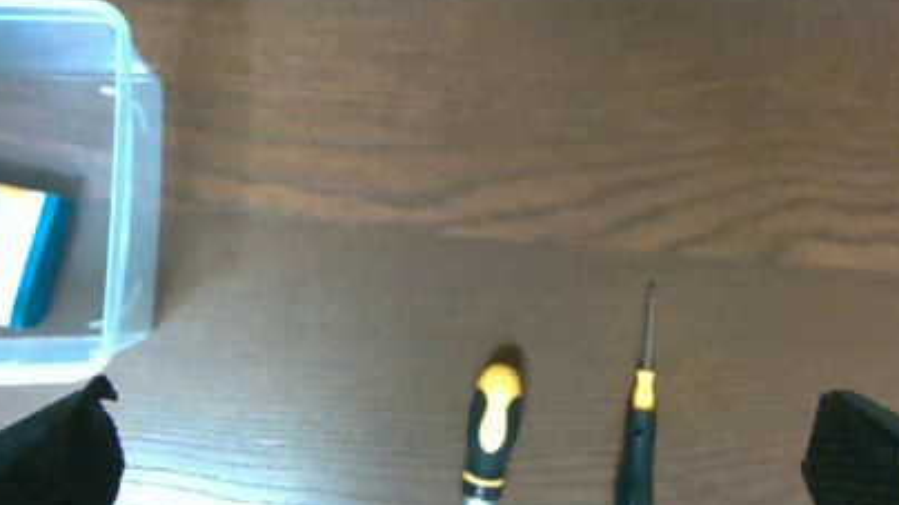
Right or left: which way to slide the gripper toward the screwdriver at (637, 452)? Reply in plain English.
With the gripper as reference, the screwdriver at (637, 452) sits to the right.
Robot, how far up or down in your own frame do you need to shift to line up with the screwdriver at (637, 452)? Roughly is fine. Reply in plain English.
In the end effector's frame, the screwdriver at (637, 452)'s up/down displacement from the approach line is 10in down.
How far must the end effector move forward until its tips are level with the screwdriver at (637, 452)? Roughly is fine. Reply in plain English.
Counting only the direction the gripper points, the screwdriver at (637, 452) is ahead of the jaw tips by 10in.
